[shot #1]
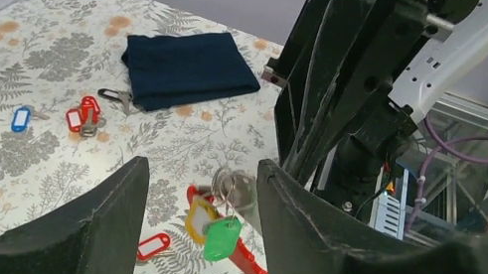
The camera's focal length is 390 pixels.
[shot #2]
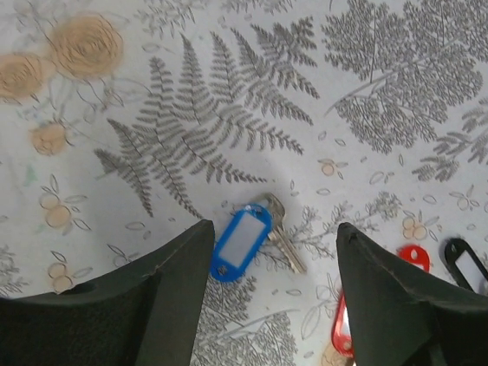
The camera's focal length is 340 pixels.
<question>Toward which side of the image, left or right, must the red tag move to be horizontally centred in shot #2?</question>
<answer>left</answer>
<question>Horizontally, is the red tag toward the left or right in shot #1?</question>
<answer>left</answer>
